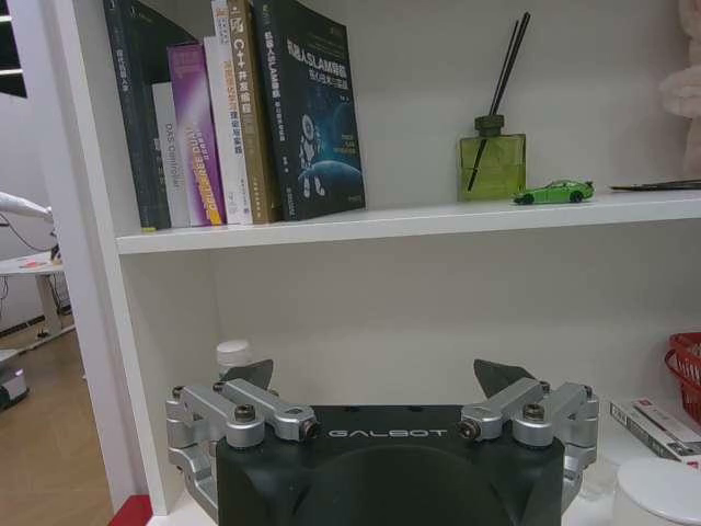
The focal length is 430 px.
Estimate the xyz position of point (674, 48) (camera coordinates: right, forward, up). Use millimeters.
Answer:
(446, 596, 307)

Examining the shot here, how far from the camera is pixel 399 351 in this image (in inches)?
28.10

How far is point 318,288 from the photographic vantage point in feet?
2.302

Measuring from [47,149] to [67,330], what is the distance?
3719 millimetres

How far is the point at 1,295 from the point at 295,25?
4.435m

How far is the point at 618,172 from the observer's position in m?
0.636

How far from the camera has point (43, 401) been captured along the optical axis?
251.3cm

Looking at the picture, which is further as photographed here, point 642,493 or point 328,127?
point 328,127

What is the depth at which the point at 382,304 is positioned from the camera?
27.53 inches

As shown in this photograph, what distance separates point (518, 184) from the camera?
606mm

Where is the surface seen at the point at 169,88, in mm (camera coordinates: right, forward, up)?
(-211, 493, 209)

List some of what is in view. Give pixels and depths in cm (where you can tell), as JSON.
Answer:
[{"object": "green toy car", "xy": [552, 193]}, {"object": "reed diffuser", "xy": [492, 162], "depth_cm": 60.7}]

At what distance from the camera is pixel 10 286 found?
3824mm

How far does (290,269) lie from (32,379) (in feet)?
10.001

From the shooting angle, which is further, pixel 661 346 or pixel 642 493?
pixel 661 346

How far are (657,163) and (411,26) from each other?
0.412 metres

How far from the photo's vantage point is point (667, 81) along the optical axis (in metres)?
0.506

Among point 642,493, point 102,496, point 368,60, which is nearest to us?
point 642,493
